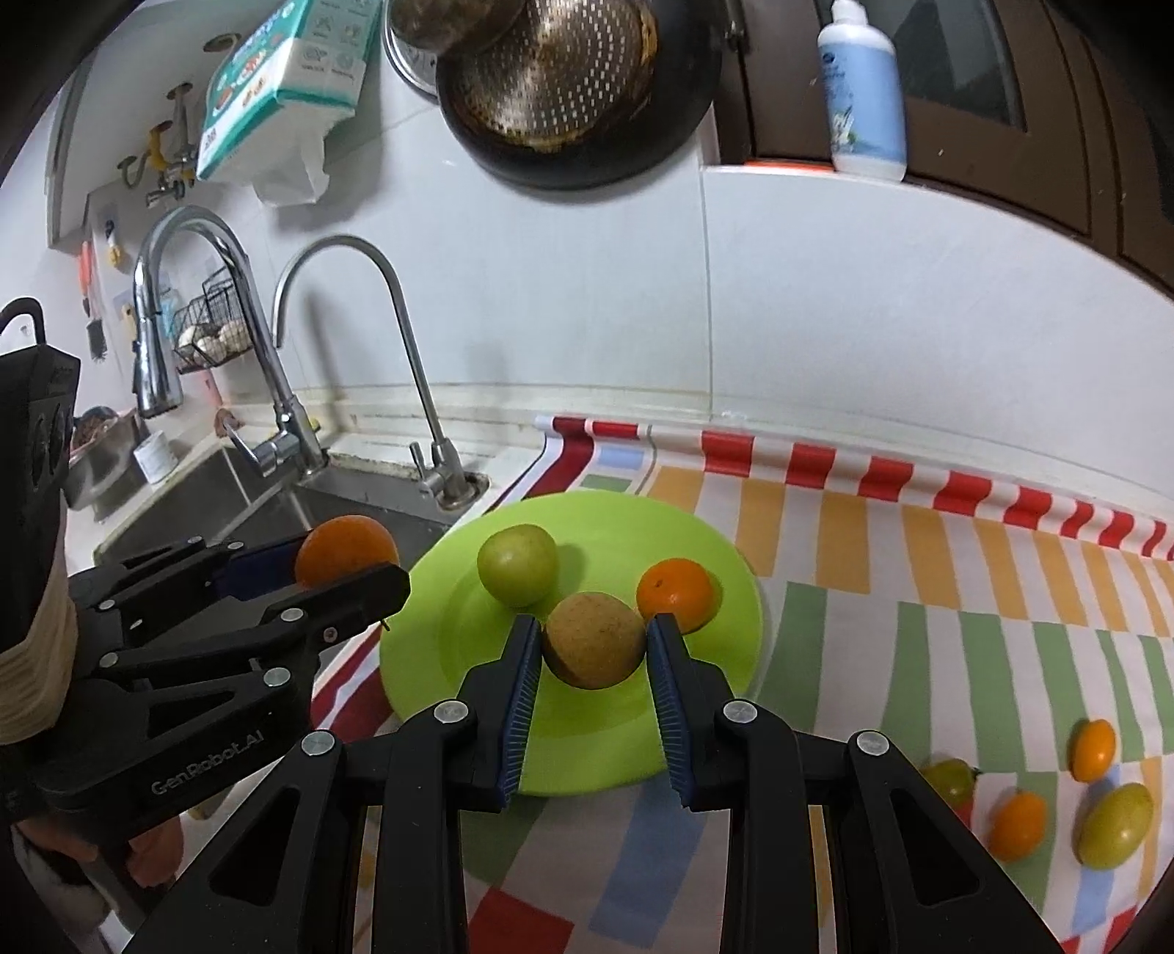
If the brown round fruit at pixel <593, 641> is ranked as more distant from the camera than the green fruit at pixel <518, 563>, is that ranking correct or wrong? wrong
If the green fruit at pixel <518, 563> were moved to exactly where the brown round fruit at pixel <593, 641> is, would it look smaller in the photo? no
